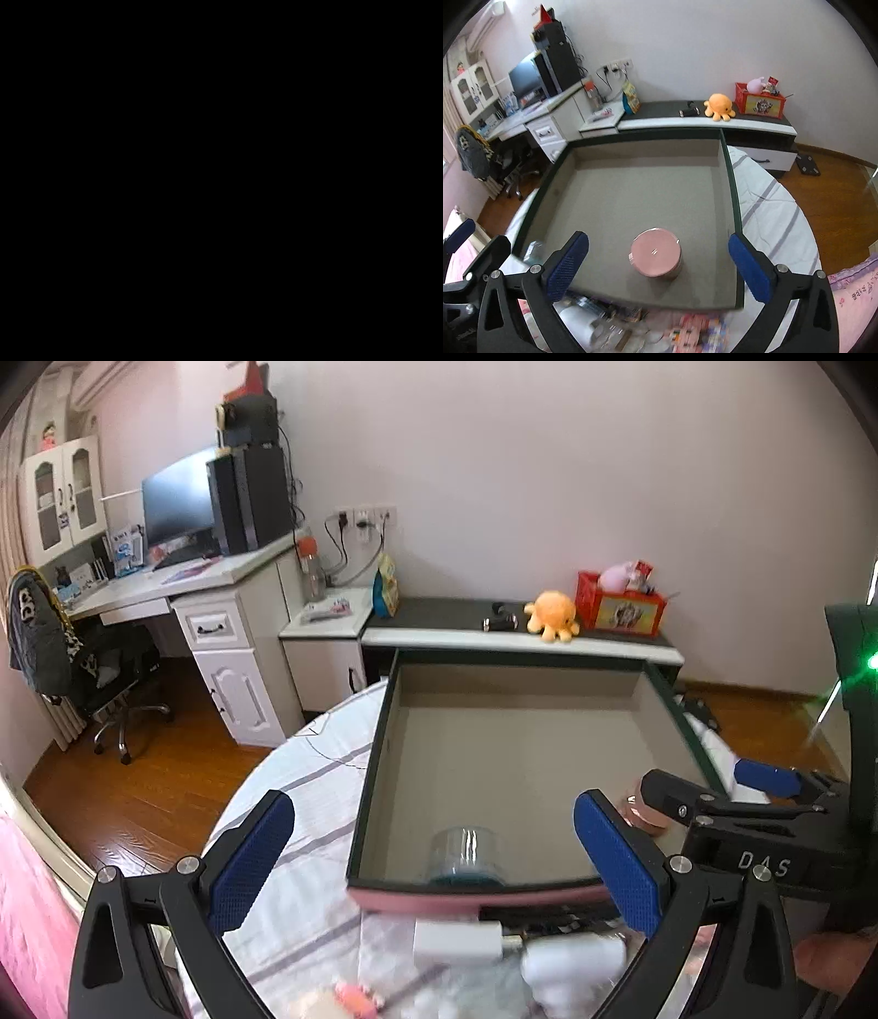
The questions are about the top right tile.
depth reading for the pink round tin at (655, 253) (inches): 5
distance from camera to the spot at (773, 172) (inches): 40
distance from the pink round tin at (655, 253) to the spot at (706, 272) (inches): 3
